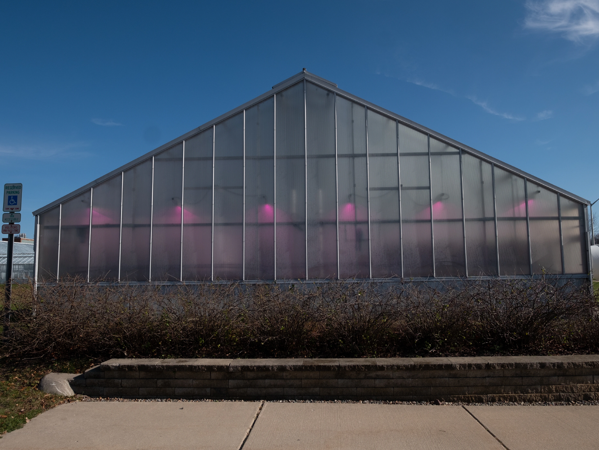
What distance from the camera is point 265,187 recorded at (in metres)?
11.7

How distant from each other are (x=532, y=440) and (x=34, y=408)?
546cm

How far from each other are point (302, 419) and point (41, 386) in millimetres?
3583

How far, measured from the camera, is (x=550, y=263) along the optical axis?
1080 cm

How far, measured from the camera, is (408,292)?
7.11m

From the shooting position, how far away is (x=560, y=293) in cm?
687

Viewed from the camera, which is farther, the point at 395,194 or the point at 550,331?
the point at 395,194

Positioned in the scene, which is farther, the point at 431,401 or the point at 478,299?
the point at 478,299

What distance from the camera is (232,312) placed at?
658 centimetres

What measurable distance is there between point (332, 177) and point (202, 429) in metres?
8.17

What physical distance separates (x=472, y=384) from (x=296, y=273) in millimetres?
6602

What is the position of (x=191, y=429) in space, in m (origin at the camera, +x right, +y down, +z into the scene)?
(-1.11, 2.11, 4.40)

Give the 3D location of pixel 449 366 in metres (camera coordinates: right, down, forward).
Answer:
(1.84, 1.73, 5.10)

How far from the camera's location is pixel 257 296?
23.6 feet

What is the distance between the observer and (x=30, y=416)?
489cm

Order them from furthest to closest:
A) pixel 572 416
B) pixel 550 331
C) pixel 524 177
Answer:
pixel 524 177 → pixel 550 331 → pixel 572 416

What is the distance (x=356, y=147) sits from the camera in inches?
459

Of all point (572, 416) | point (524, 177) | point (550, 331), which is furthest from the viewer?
point (524, 177)

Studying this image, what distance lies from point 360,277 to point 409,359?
5.80 meters

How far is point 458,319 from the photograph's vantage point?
610cm

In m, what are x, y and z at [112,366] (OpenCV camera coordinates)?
(-2.39, 1.81, 5.49)

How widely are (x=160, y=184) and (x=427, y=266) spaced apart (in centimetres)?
757

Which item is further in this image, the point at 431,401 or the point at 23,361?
the point at 23,361
